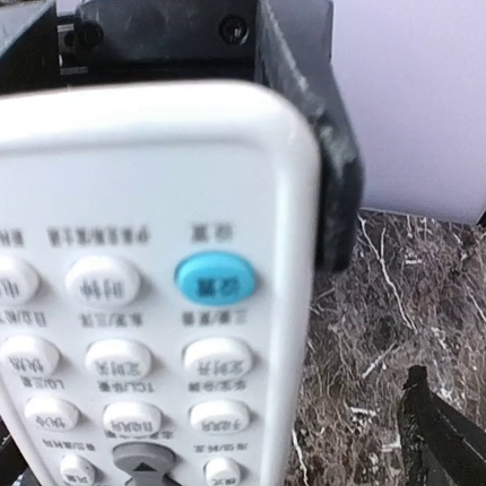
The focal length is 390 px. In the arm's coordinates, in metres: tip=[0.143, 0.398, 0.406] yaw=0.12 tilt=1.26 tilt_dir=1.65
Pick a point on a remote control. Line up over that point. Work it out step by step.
Remote control: pixel (124, 231)
Going straight down, the gripper lands at: (232, 412)
Error right in the image ≈ -0.020 m
Error up in the image ≈ -0.003 m
Image right, in the arm's axes = (cos(yaw), sin(yaw)) = (cos(0.12), sin(0.12)) = (0.993, 0.120)
Image up, in the arm's axes = (-sin(yaw), cos(yaw)) = (-0.120, 0.993)
Move = error right * image right + error up * image up = -0.020 * (0.993, 0.120) + (-0.003) * (-0.120, 0.993) = (-0.019, -0.005) m
New position = tip + move = (0.143, 0.398) + (-0.019, -0.005) = (0.124, 0.393) m
Length of the move = sqrt((-0.019)^2 + (-0.005)^2) = 0.01965 m
Lined up to begin with (within 0.02 m)? 0.01965 < 0.02, so yes
